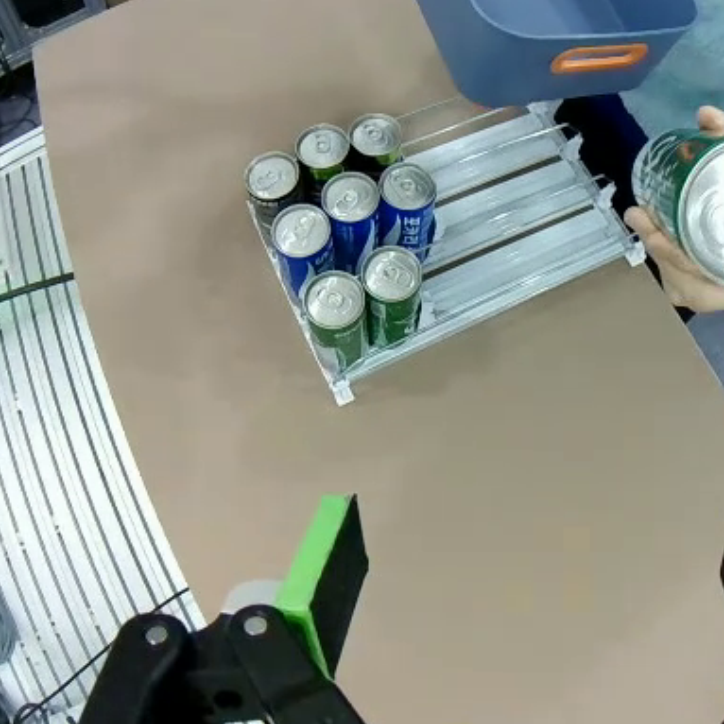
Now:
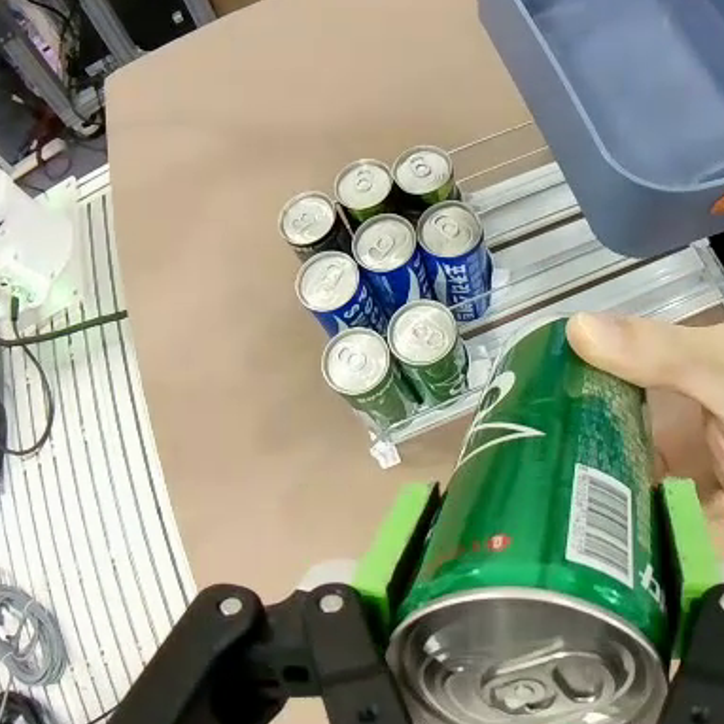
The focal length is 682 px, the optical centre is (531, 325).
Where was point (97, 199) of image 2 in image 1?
[16, 169]
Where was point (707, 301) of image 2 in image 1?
[611, 254]
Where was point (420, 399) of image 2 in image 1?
[372, 341]
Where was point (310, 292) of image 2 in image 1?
[285, 240]
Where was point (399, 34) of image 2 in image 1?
[325, 14]
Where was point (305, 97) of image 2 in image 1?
[238, 69]
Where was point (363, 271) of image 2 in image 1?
[333, 221]
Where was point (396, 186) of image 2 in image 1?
[353, 148]
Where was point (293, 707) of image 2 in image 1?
hidden
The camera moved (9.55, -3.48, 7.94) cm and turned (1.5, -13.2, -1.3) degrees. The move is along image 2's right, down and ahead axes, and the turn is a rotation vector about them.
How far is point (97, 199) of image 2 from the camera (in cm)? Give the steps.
Match in image 1: (16, 169)
Lens distortion: too large to triangulate
Depth ≈ 88.0 cm
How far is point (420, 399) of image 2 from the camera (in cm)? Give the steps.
Match in image 1: (372, 341)
Lens distortion: small
Corrected for the turn = (372, 341) rotated by (-1.5, 13.2, 1.3) degrees = (531, 357)
Parallax in x = 531 - 420 = 111 px
Pixels from centre = 531 - 531 = 0 px
Depth = (focal length · move right - pixels from centre · move ahead) / parallax = (682 · 9.55 - 0 · 7.94) / 111 = (6513.1 - 0) / 111 = 6513.1 / 111 = 58.7 cm
